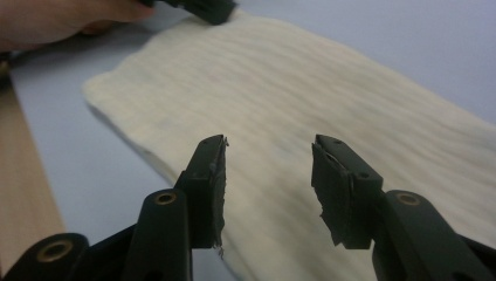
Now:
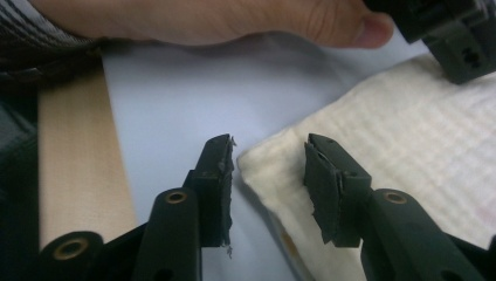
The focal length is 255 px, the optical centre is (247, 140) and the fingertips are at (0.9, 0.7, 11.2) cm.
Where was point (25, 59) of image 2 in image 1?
out of view
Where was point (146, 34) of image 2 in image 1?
[20, 40]
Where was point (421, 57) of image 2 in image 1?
[191, 15]
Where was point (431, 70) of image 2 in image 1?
[197, 21]
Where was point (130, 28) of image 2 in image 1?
[9, 39]
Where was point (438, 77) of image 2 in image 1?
[203, 24]
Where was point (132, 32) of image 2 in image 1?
[12, 41]
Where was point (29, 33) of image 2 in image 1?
out of view
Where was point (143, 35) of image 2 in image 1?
[19, 42]
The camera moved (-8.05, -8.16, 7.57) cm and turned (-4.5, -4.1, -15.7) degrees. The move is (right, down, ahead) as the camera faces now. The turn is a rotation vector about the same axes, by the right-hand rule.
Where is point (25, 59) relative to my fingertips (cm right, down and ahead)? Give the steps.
Match in image 1: out of view, so can't triangulate
Depth ≈ 13.7 cm
Right of the camera ≈ -12.1 cm
Down from the camera ≈ -4.4 cm
Offset = (right, down, depth) - fingertips = (-12.1, -4.4, 13.7) - (0.9, 0.7, 11.2) = (-13.0, -5.1, 2.5) cm
Between the fingers? no
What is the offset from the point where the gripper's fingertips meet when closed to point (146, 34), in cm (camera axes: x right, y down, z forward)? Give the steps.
Match in image 1: (20, 40)
Lens distortion: small
With the camera's turn undone = (20, 40) rotated by (4.5, 4.1, 15.7) degrees = (79, -33)
Shift in x = 79 - 146 = -67 px
Pixels from centre = 79 - 247 = -168 px
Depth = (focal length · move right - pixels from centre · move ahead) / shift = (255 · (-8.05) - (-168) · 7.57) / (-67) = (-2052.75 - (-1271.76)) / (-67) = -780.99 / (-67) = 11.7 cm
Right of the camera = (x - centre x) · depth / focal length = (146 - 247) · 11.7 / 255 = -4.6 cm
Down from the camera = (y - centre y) · depth / focal length = (34 - 140) · 11.7 / 255 = -4.9 cm
Offset = (right, down, depth) - fingertips = (-4.6, -4.9, 11.7) - (0.9, 0.7, 11.2) = (-5.5, -5.6, 0.5) cm
Between the fingers? no
